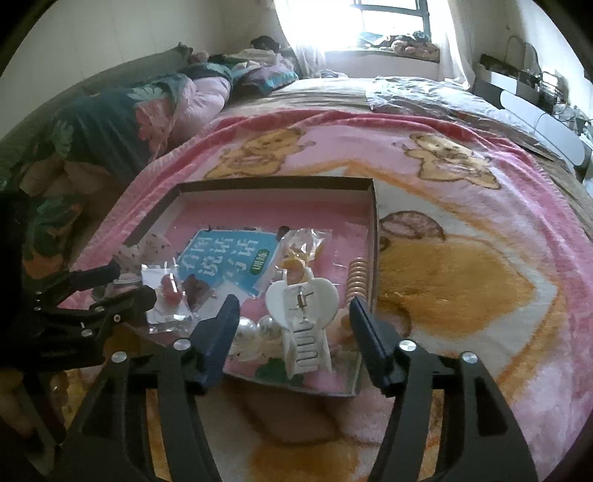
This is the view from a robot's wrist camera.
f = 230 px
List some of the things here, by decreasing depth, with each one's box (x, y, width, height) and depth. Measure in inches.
pink pillow: [168, 77, 63, 71], 25.6 in
pink box: [126, 176, 253, 220], 10.5 in
blue card: [177, 230, 101, 66], 9.4 in
small clear plastic bag: [257, 228, 75, 64], 8.3 in
small clear plastic bag: [141, 258, 55, 77], 6.8 in
white hair claw clip: [265, 267, 74, 112], 4.7 in

